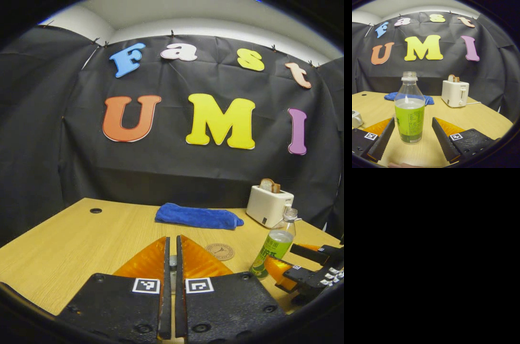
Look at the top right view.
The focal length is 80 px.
Between the surface at x=443, y=90 and the white toaster near x=455, y=93, the lens is nearest to the white toaster near x=455, y=93.
Along the viewing axis, the surface at x=440, y=92 lies beyond the surface at x=422, y=109 by 55.1 cm.
Measured point to point, the white toaster near x=455, y=93 and the surface at x=466, y=41 are 58.4 cm apart.
The estimated depth of the surface at x=372, y=38 from the camera is 61.1 cm.
The camera depth at the surface at x=466, y=41 is 57.4 cm.
Measured from the camera, the surface at x=410, y=53 is 63.1 cm away.
